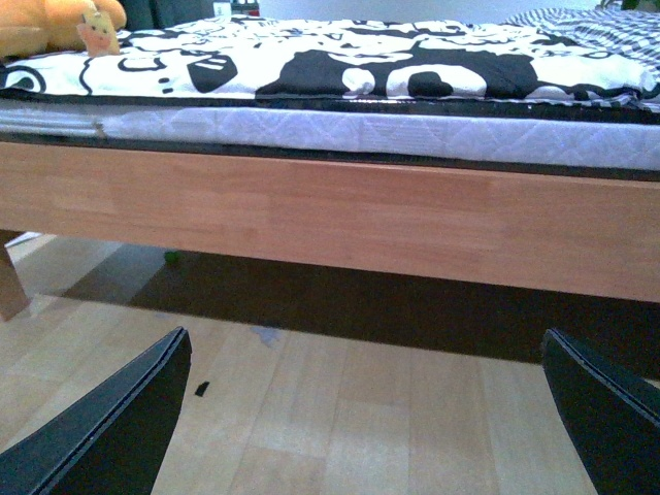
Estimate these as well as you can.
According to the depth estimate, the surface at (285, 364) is 801 mm from the camera.
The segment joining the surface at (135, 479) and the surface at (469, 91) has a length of 551 mm.
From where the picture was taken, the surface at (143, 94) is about 593 mm away.
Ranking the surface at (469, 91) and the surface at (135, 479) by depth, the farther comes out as the surface at (469, 91).
